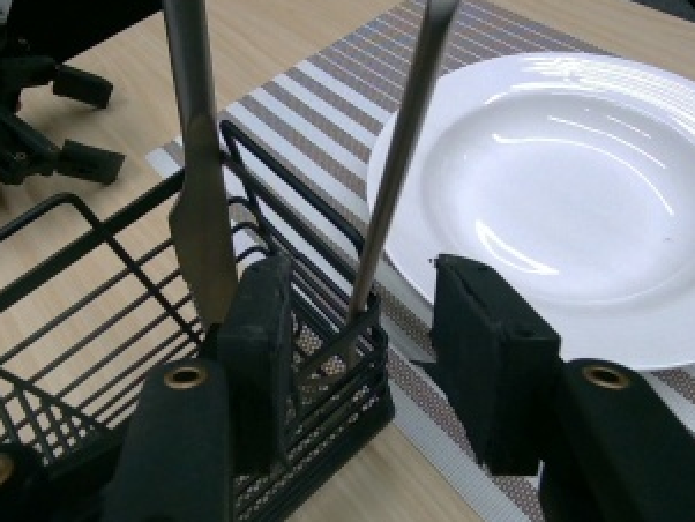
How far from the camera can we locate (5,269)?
30.8cm

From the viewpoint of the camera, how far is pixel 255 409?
0.073 m

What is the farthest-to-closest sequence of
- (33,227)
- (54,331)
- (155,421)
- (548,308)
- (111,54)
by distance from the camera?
(111,54), (33,227), (54,331), (548,308), (155,421)

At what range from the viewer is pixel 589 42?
38.0 cm

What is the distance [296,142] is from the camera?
1.145 feet

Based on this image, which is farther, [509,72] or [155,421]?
[509,72]

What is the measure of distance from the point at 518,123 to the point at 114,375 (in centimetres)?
27.8

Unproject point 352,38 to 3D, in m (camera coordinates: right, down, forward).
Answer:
(0.003, -0.183, 0.411)

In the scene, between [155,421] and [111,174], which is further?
[111,174]

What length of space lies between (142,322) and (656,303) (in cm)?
26.2

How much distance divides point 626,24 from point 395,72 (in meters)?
0.178

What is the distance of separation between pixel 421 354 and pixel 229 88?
26.2 cm

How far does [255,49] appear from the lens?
0.417 meters

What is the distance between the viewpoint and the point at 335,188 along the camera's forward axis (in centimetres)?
32.1

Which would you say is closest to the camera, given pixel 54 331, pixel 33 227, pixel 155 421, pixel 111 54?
pixel 155 421

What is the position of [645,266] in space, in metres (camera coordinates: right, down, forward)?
(0.151, 0.003, 0.262)

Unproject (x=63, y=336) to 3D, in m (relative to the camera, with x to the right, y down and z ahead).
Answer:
(-0.162, 0.043, 0.277)

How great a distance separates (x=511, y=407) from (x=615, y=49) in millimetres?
384

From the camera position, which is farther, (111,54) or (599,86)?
(111,54)

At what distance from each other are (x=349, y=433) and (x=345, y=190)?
0.535 feet

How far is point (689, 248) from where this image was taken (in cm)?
25.8

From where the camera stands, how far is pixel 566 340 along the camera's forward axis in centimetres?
22.0

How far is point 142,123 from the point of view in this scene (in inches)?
14.91
